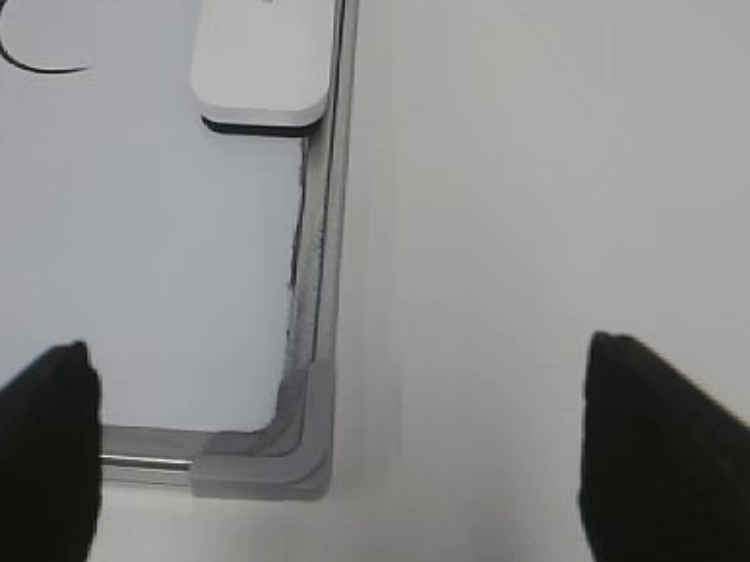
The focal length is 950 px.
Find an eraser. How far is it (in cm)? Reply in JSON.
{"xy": [268, 18], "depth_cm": 43.3}
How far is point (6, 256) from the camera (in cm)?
38.2
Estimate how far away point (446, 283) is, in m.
0.388
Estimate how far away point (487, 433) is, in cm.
35.0
